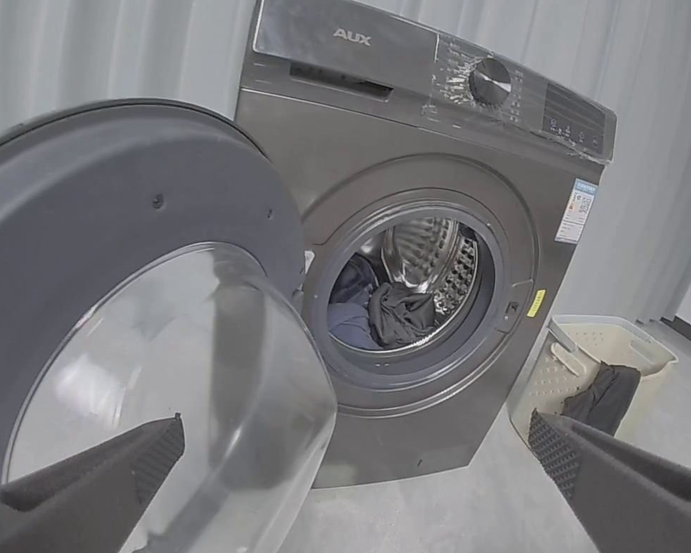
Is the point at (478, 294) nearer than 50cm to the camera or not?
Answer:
No
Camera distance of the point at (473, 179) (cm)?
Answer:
49.8cm
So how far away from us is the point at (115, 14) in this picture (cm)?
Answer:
66.3cm
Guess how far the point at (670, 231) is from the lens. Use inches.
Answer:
62.6in
